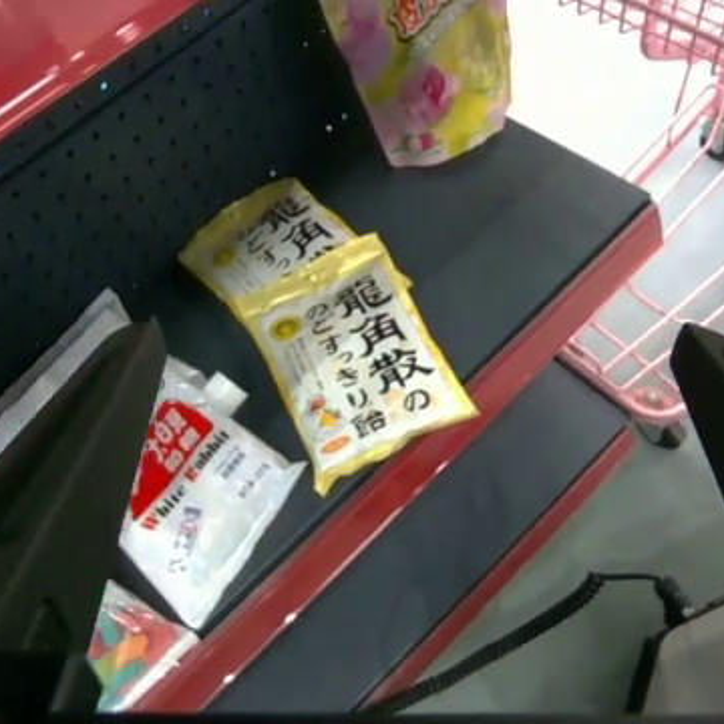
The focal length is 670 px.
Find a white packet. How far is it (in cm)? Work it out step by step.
Location: (216, 481)
Edges: (140, 568), (235, 421)
Apparent span = sqrt((235 - 140)^2 + (568 - 421)^2) = 175 px
Actual span ≈ 12.3 cm
Distance = focal length * actual span / apparent span = 670 * 12.3 / 175 = 47.1 cm
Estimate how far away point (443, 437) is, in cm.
51.8
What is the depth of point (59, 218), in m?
0.524
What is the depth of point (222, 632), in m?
0.467
